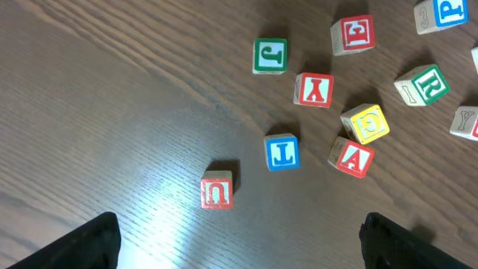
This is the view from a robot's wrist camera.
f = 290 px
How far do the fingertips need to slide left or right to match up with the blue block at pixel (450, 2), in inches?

Right by 7.6 inches

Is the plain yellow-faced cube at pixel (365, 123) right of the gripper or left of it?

Right

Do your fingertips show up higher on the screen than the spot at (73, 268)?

Yes

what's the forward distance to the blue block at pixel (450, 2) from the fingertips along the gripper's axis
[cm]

~21.5 centimeters

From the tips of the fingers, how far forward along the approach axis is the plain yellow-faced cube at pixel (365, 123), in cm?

~17.7 centimeters

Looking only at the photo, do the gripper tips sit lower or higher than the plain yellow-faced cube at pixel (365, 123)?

Lower

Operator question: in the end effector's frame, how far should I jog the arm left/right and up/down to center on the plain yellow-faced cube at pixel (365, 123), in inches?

Right by 4.8 inches and down by 1.7 inches

